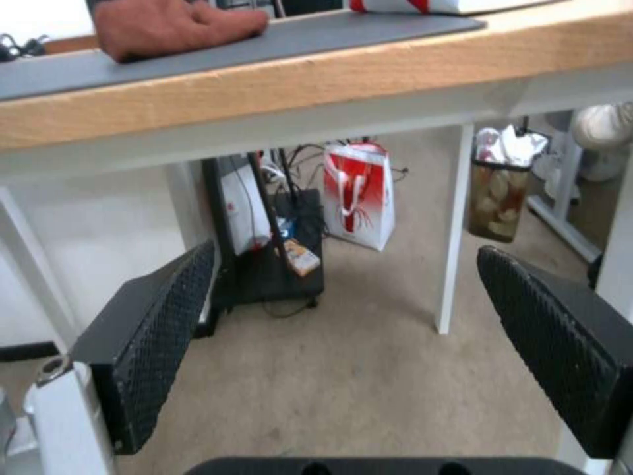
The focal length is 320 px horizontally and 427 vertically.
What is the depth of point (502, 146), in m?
1.24
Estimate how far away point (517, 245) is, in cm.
132.6
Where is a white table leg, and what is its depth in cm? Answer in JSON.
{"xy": [452, 225], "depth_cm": 87.6}
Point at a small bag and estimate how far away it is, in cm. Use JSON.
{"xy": [359, 194], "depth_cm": 134.1}
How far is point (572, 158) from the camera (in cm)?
125.1
